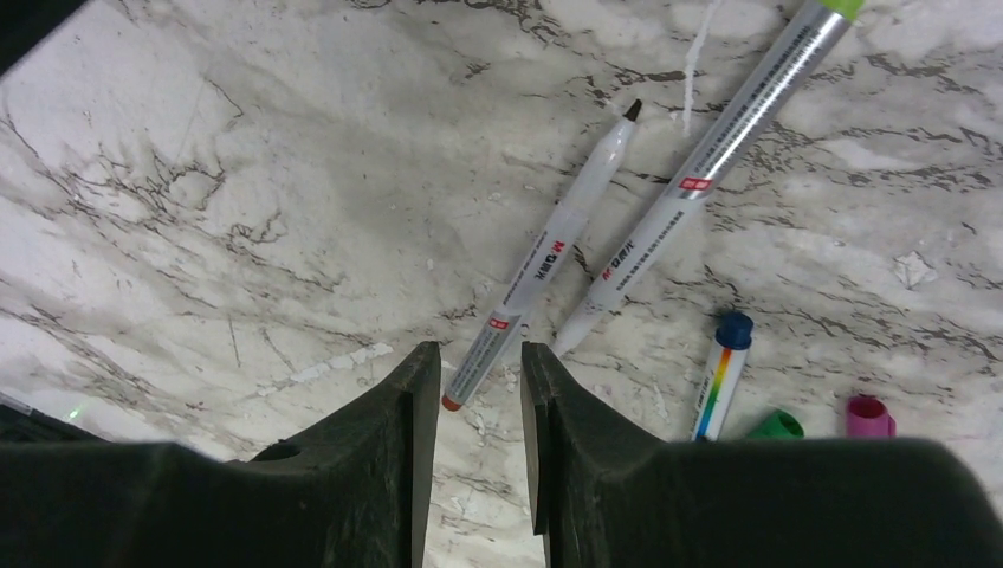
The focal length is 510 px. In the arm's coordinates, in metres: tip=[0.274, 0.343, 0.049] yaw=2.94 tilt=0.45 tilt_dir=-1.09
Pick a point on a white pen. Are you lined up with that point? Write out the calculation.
White pen: at (569, 218)
Where the gripper would land: (504, 308)
Gap right in the image ≈ 0.019 m
Gap up in the image ≈ 0.033 m
Image right, in the arm's axes = (cos(yaw), sin(yaw)) = (cos(2.94), sin(2.94)) = (-0.980, 0.200)
Image up, in the arm's axes = (-sin(yaw), cos(yaw)) = (-0.200, -0.980)
Move = gap right × image right + gap up × image up = 0.019 × (-0.980, 0.200) + 0.033 × (-0.200, -0.980) = (-0.025, -0.029) m
Goal = tip + move = (0.274, 0.343) + (-0.025, -0.029) = (0.249, 0.314) m
Length of the move = √((-0.025)² + (-0.029)²) = 0.038 m
Lined up (within 0.02 m)? 0.038 ≥ 0.02, so no
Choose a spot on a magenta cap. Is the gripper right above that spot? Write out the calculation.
Magenta cap: at (868, 419)
Where the gripper would land: (504, 308)
Gap right in the image ≈ 0.115 m
Gap up in the image ≈ -0.021 m
Image right, in the arm's axes = (cos(yaw), sin(yaw)) = (cos(2.94), sin(2.94)) = (-0.980, 0.200)
Image up, in the arm's axes = (-sin(yaw), cos(yaw)) = (-0.200, -0.980)
Move = gap right × image right + gap up × image up = 0.115 × (-0.980, 0.200) + (-0.021) × (-0.200, -0.980) = (-0.109, 0.044) m
Goal = tip + move = (0.274, 0.343) + (-0.109, 0.044) = (0.165, 0.387) m
Length of the move = √((-0.109)² + 0.044²) = 0.118 m
Lined up (within 0.02 m)? 0.118 ≥ 0.02, so no
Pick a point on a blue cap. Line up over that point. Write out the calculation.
Blue cap: at (732, 336)
Where the gripper would land: (504, 308)
Gap right in the image ≈ 0.070 m
Gap up in the image ≈ 0.001 m
Image right, in the arm's axes = (cos(yaw), sin(yaw)) = (cos(2.94), sin(2.94)) = (-0.980, 0.200)
Image up, in the arm's axes = (-sin(yaw), cos(yaw)) = (-0.200, -0.980)
Move = gap right × image right + gap up × image up = 0.070 × (-0.980, 0.200) + 0.001 × (-0.200, -0.980) = (-0.069, 0.013) m
Goal = tip + move = (0.274, 0.343) + (-0.069, 0.013) = (0.205, 0.356) m
Length of the move = √((-0.069)² + 0.013²) = 0.070 m
Lined up before moving (within 0.02 m)? 0.070 ≥ 0.02, so no
